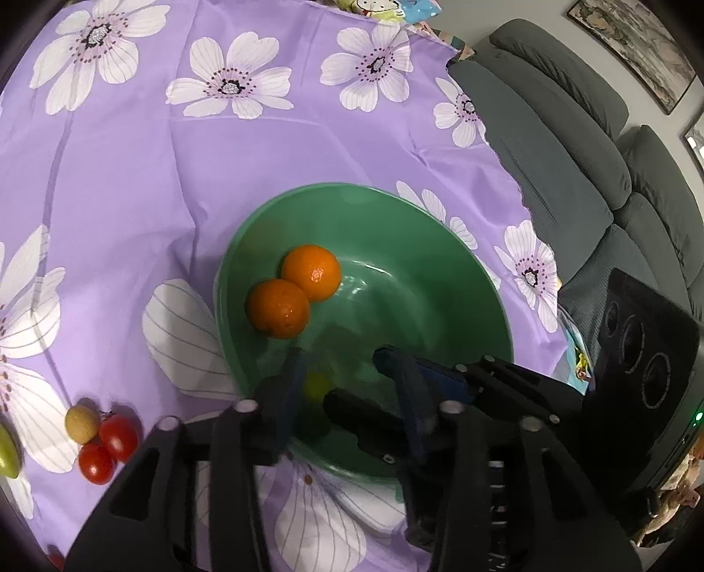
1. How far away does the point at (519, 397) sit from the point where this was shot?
11.3 cm.
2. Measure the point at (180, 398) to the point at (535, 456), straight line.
17.3 cm.
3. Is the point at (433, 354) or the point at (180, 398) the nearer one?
The point at (180, 398).
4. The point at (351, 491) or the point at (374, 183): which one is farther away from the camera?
The point at (374, 183).
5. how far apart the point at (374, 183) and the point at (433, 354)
25.7 cm.
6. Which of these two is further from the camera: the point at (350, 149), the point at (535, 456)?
The point at (350, 149).
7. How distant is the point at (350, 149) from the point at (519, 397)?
40.4 cm.
